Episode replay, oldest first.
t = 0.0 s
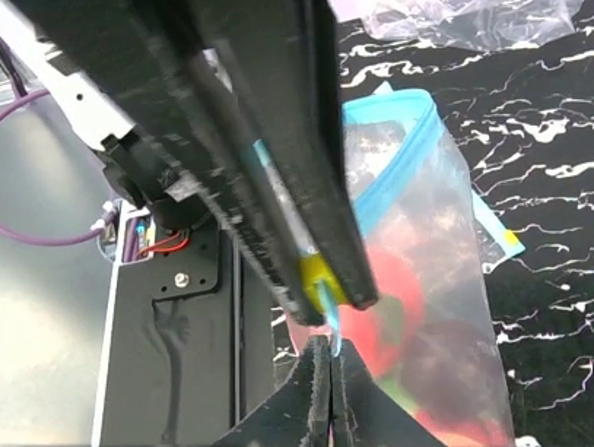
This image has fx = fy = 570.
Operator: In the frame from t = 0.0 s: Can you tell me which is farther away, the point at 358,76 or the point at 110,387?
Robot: The point at 358,76
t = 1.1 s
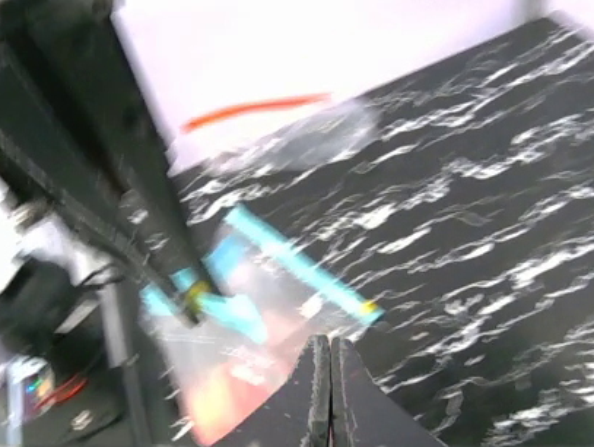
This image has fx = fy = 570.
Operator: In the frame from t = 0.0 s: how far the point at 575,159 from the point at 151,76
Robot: 52 cm
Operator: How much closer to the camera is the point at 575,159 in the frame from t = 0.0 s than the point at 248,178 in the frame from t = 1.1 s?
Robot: 26 cm
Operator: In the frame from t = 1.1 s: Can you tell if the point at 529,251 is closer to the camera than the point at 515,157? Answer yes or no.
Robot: Yes
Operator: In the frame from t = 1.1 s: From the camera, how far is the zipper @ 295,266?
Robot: 66 cm
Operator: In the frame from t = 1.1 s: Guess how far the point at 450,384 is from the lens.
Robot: 51 cm
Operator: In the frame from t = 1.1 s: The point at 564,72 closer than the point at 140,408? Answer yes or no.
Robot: No
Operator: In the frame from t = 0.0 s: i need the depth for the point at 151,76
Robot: 10 cm
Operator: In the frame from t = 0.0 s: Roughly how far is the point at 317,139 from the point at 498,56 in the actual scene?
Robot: 59 cm
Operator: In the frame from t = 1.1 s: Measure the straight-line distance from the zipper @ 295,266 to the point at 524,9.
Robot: 57 cm
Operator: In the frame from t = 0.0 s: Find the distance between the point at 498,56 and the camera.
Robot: 63 cm
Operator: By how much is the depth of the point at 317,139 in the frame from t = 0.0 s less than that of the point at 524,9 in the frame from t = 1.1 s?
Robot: 78 cm
